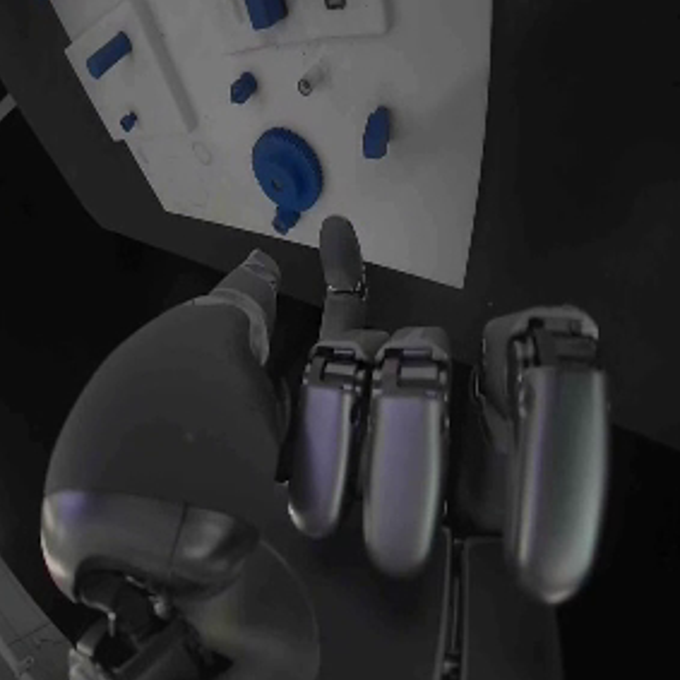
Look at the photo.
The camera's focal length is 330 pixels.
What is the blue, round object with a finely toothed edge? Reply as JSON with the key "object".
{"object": "gear"}
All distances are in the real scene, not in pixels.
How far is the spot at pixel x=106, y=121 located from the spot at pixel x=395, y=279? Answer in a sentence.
I'd say 349 mm.
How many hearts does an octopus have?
An octopus has three hearts.
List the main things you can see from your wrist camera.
Robot fingers, a white board, blue parts, a small metallic piece
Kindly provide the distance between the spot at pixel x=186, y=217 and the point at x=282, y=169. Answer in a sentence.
I get 252 mm.
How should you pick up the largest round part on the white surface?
Grip it gently by opposite sides of its rim and lift it straight up, keeping clear of the small parts around it.
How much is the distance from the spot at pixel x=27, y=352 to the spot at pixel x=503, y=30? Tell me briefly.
About 1490 mm apart.
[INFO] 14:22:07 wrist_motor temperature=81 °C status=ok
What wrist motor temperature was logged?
81 °C
